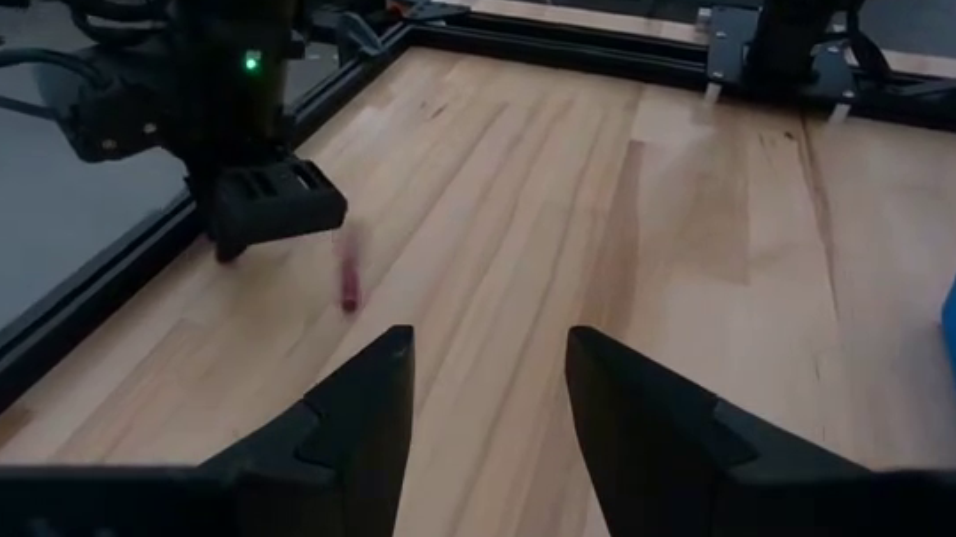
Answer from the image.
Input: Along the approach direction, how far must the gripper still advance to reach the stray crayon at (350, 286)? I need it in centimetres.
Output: 22.1 cm
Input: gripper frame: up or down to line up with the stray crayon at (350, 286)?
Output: down
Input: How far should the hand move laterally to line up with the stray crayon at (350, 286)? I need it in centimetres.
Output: left by 7.0 cm
